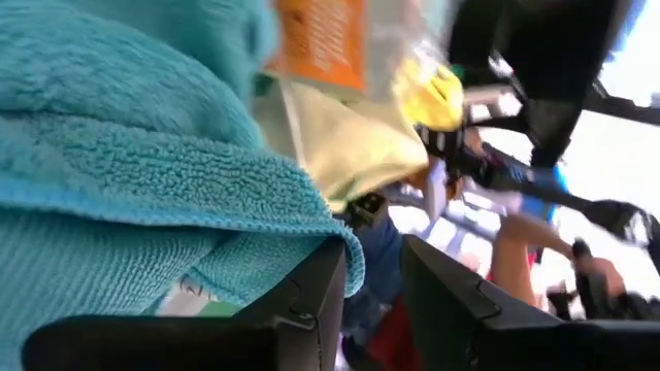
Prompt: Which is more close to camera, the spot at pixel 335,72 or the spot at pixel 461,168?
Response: the spot at pixel 335,72

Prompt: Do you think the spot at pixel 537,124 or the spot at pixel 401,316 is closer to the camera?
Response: the spot at pixel 537,124

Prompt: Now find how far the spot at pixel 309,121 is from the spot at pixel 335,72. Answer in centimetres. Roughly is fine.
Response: approximately 7 centimeters

